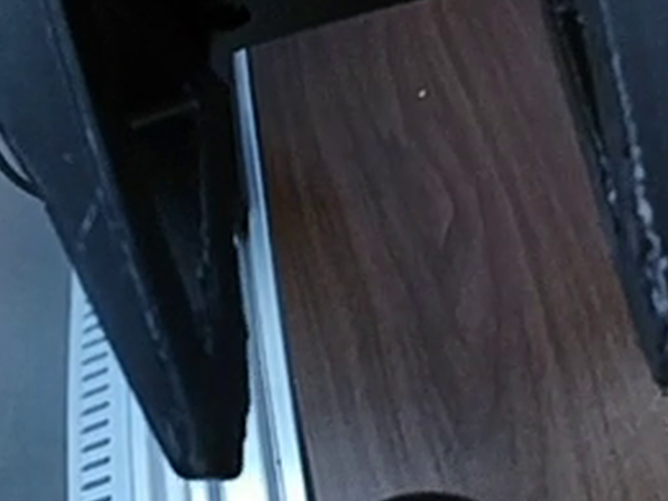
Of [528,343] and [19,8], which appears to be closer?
[19,8]

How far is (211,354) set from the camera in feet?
0.334

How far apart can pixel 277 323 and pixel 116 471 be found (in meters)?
0.111

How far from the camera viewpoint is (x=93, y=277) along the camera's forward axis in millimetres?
89

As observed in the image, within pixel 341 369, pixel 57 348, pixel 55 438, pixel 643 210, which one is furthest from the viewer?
pixel 57 348

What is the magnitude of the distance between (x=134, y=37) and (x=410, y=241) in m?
0.337

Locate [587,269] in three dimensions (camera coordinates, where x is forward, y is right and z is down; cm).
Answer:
(39.1, 11.7, 0.8)

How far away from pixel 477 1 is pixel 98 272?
0.495m

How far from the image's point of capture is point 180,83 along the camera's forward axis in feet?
0.405

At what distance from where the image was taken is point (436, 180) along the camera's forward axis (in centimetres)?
45.8

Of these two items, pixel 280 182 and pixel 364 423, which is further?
pixel 280 182

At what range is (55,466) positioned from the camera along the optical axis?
43.3 centimetres

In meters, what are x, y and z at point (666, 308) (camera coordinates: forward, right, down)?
(0.084, 0.034, 0.005)

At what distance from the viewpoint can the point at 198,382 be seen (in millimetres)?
95

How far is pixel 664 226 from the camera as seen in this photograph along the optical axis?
8.1cm

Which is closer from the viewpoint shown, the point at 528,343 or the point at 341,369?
the point at 528,343

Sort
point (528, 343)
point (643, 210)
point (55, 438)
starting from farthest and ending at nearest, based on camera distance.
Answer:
1. point (55, 438)
2. point (528, 343)
3. point (643, 210)

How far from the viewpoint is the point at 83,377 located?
46.3cm

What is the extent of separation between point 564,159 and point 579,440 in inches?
6.20

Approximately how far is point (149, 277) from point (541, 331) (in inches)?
12.33

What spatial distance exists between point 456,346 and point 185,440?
0.311m

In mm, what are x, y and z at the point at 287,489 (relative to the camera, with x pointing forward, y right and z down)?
(378, -21, 106)

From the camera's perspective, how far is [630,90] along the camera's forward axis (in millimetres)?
80
